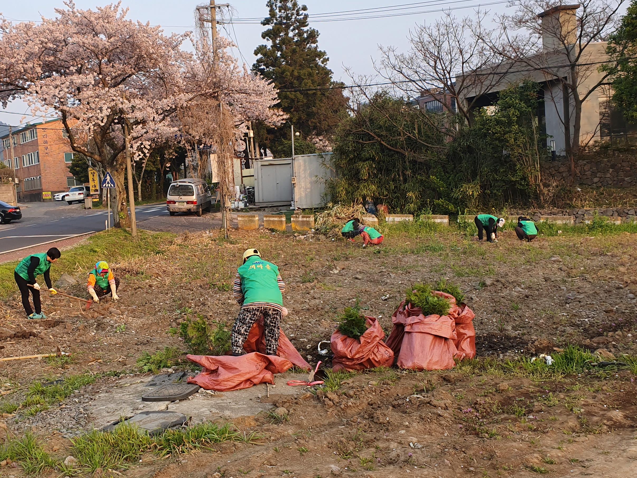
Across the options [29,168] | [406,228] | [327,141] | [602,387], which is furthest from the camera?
[29,168]

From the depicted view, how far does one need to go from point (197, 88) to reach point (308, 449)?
67.5 ft

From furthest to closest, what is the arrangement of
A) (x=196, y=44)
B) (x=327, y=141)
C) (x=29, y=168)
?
(x=29, y=168)
(x=327, y=141)
(x=196, y=44)

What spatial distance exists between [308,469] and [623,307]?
6.46 metres

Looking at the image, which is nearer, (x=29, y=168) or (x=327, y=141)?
(x=327, y=141)

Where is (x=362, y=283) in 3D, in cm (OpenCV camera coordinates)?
(77, 80, 1230)

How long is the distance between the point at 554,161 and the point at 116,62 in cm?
1504

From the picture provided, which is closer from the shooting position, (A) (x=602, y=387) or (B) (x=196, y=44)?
(A) (x=602, y=387)

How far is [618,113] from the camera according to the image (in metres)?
25.1

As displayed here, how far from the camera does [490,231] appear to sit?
17.6 metres

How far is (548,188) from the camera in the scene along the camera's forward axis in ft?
76.4

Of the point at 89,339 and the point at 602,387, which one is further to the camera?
the point at 89,339

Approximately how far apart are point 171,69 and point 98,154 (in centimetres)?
392

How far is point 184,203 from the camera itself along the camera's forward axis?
1272 inches

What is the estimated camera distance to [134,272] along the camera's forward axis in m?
14.4

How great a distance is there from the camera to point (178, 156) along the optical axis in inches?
2088

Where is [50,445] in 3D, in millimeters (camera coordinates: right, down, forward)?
(-2182, 1684, 5321)

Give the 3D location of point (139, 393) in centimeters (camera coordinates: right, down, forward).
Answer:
(-181, 156, 670)

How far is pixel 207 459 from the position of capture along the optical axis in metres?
5.06

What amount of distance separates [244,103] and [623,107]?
760 inches

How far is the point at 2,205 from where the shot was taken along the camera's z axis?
3482 cm

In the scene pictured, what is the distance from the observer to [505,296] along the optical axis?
10.7 metres

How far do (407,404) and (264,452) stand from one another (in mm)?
1460
